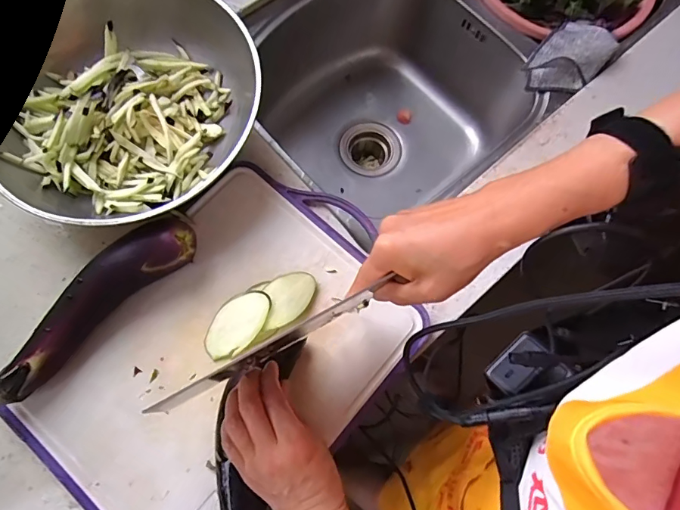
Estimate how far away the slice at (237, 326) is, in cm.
46.0
